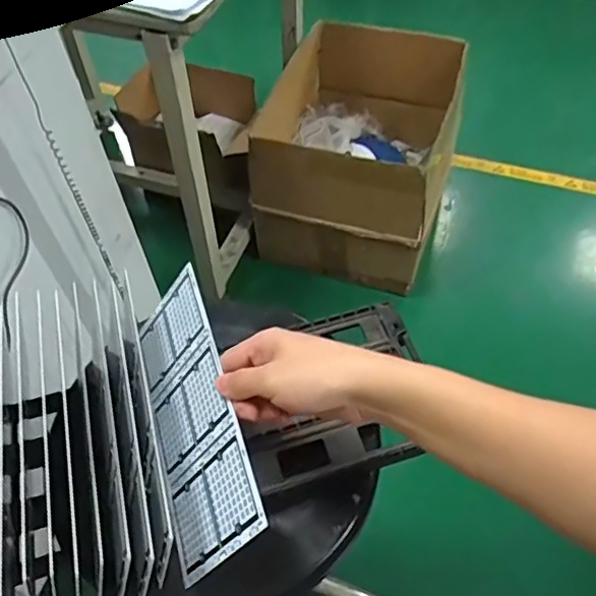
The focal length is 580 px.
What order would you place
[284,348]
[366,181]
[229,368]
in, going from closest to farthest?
[284,348], [229,368], [366,181]

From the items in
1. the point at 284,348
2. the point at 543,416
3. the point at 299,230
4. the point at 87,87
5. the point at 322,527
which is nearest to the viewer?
the point at 543,416

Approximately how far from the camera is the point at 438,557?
930 millimetres

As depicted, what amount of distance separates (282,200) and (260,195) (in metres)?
0.05

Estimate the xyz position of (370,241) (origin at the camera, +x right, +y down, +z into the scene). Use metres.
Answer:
(0.167, -0.130, 1.324)

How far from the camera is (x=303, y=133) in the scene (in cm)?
153.3

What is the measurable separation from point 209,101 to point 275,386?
4.594ft

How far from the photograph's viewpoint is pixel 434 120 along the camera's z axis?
1576mm

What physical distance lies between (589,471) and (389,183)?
0.92 m

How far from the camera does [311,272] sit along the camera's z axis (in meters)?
1.49

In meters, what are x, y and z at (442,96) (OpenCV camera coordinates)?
(0.382, -0.532, 1.516)

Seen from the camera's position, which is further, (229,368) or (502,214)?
(502,214)

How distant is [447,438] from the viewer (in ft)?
1.25

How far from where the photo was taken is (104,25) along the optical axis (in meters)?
0.86

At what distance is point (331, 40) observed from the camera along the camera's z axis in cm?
158.1

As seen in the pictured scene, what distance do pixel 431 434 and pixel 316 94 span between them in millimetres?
1469

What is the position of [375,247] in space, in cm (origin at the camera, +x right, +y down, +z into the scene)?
(18.1, -11.7, 133.7)

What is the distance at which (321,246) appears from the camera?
4.618 ft

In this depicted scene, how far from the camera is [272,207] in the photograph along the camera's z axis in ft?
4.43

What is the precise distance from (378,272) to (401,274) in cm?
5.4

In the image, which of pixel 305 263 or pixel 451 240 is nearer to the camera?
pixel 305 263

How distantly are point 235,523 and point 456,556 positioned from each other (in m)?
0.64

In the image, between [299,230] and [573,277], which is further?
[573,277]
